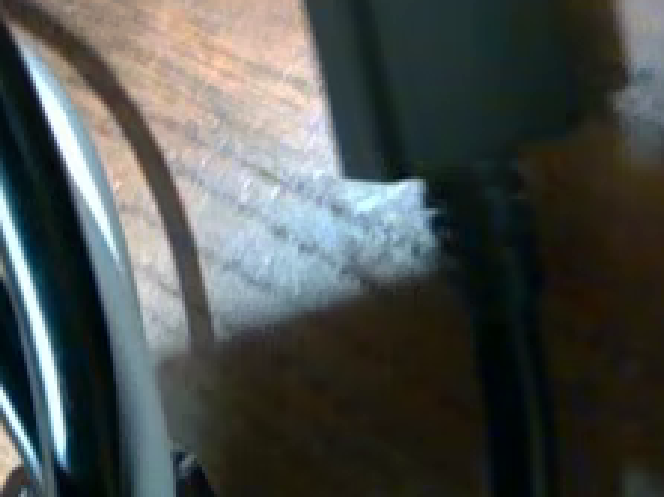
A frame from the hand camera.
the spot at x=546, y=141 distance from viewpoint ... 7.0 centimeters
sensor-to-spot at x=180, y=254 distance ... 9.0 centimeters
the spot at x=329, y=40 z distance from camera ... 6.9 centimeters
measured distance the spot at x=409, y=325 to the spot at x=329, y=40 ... 2.4 centimeters
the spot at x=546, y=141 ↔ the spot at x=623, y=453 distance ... 2.3 centimeters
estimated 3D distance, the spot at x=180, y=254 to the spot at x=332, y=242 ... 1.6 centimeters
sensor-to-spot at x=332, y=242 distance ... 8.2 centimeters
